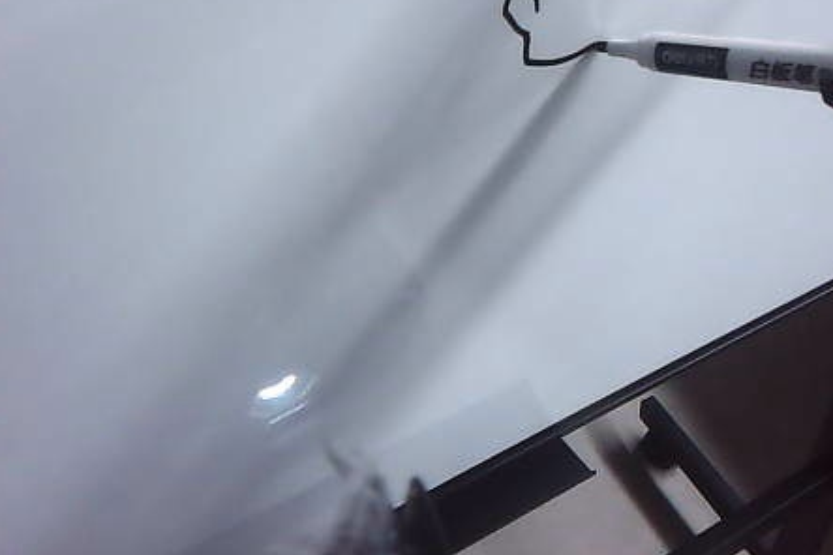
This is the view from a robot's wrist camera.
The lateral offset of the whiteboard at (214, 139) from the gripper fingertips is 0.076 m to the left.
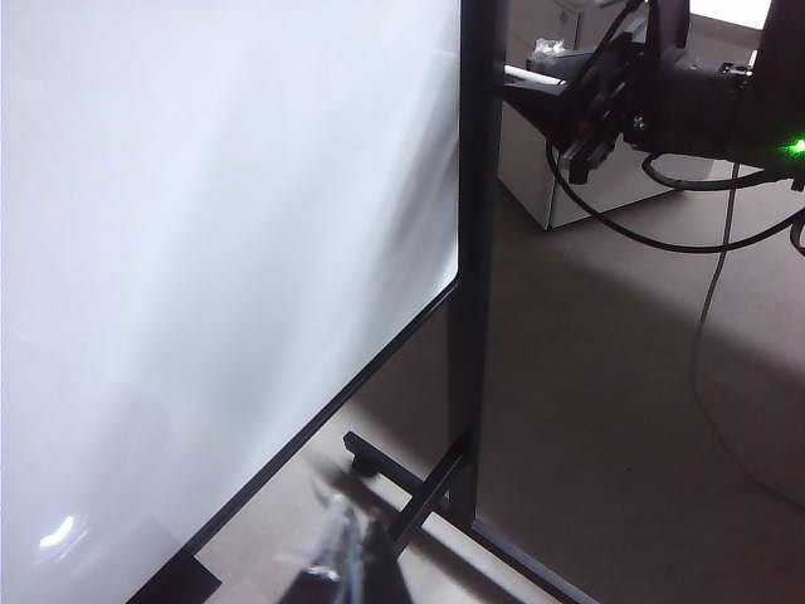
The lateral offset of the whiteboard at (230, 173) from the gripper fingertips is 0.082 m to the left.
